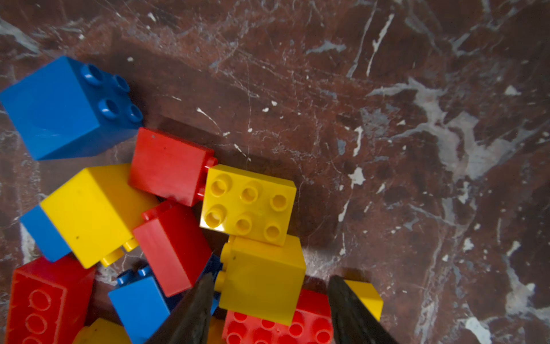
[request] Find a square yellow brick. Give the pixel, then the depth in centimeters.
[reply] (261, 279), 9.5 cm
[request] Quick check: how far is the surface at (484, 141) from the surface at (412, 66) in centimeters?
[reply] 6.0 cm
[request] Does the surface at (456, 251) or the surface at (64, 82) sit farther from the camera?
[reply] the surface at (456, 251)
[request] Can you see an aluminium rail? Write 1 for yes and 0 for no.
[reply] 0
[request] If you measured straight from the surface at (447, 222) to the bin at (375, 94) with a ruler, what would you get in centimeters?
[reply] not visible
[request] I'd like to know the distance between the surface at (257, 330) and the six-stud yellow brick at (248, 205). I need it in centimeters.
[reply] 7.2 cm
